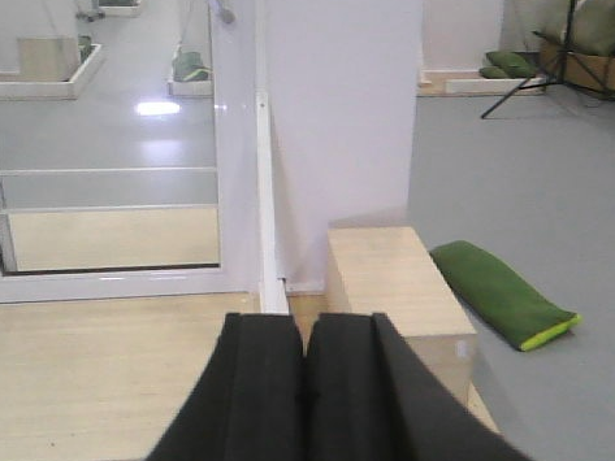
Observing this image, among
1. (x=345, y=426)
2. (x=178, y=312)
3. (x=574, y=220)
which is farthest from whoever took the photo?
(x=574, y=220)

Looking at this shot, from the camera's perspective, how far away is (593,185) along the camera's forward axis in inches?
106.99

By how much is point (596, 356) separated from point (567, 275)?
409 mm

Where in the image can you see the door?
[105,92]

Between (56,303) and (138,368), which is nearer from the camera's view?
(138,368)

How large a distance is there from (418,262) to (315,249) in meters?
0.329

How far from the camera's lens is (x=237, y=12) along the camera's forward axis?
1503 millimetres

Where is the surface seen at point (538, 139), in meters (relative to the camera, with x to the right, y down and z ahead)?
(1.173, -0.462, 3.265)

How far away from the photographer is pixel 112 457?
1.293m

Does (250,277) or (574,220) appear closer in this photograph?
(250,277)

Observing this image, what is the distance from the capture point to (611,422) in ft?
4.795

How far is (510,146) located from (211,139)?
78.06 inches

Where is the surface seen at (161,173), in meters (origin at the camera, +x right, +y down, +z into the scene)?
(-0.376, -0.148, 1.673)

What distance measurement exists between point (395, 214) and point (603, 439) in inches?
28.41

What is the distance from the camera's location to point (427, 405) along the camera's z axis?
0.097 metres

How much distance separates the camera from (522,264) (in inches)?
82.61

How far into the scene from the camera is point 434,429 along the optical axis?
0.090 m

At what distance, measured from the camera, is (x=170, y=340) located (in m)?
1.627
